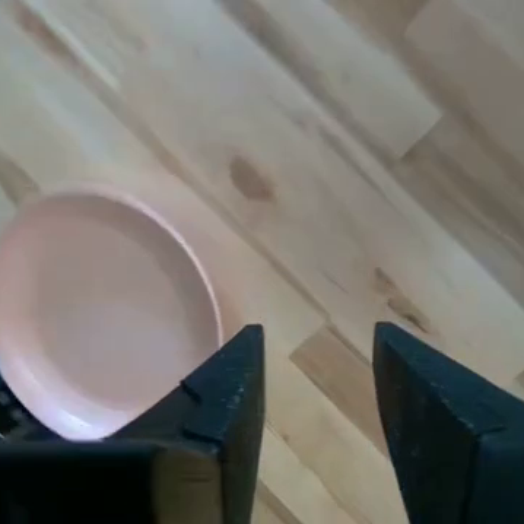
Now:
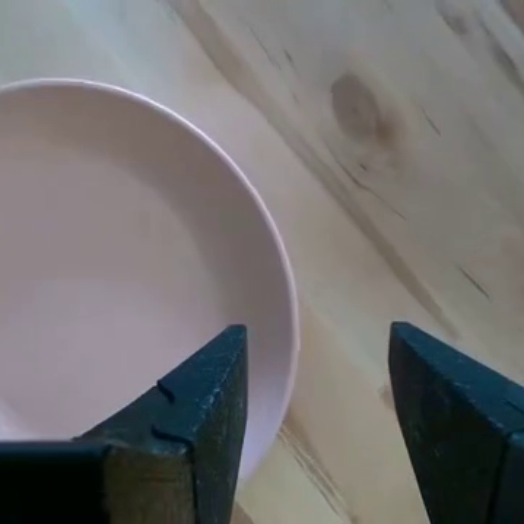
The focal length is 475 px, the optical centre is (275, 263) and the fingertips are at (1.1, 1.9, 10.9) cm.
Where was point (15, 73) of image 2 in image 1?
[46, 176]
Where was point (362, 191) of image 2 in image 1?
[258, 231]
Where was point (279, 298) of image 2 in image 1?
[207, 302]
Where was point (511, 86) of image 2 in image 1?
[336, 155]
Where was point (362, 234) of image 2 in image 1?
[262, 257]
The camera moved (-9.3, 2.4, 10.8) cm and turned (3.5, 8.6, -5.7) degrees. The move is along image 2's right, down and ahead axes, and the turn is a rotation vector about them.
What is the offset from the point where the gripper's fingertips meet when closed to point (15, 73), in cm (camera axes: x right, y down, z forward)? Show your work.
Same point in image 1: (46, 176)
Lens distortion: small
Without the rotation = (46, 176) rotated by (-3.5, -8.6, 5.7) degrees = (-37, 172)
Shift in y = 172 - 73 = 99 px
Pixels from centre = 172 - 263 = -91 px
Depth = (focal length * move down - pixels from centre * move ahead) / shift = (475 * 2.4 - (-91) * 10.8) / 99 = (1140 - (-982.8)) / 99 = 2122.8 / 99 = 21.4 cm
Right of the camera ≈ -11.9 cm
Down from the camera ≈ -8.7 cm
Offset = (right, down, depth) - fingertips = (-11.9, -8.7, 21.4) - (1.1, 1.9, 10.9) = (-13.0, -10.6, 10.5) cm
Would the fingertips close on that exact spot? no
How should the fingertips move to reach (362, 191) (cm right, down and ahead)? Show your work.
Same point in image 1: (258, 231)
Lens distortion: small
Without the rotation = (258, 231) rotated by (-3.5, -8.6, 5.7) degrees = (188, 255)
Shift in x = 188 - 362 = -174 px
Pixels from centre = 188 - 275 = -87 px
Depth = (focal length * move right - pixels from centre * move ahead) / shift = (475 * (-9.3) - (-87) * 10.8) / (-174) = (-4417.5 - (-939.6)) / (-174) = -3477.9 / (-174) = 20.0 cm
Right of the camera = (x - centre x) * depth / focal length = (362 - 275) * 20.0 / 475 = 3.7 cm
Down from the camera = (y - centre y) * depth / focal length = (191 - 263) * 20.0 / 475 = -3.0 cm
Offset = (right, down, depth) - fingertips = (3.7, -3.0, 20.0) - (1.1, 1.9, 10.9) = (2.6, -4.9, 9.1) cm
Would the fingertips close on that exact spot? no
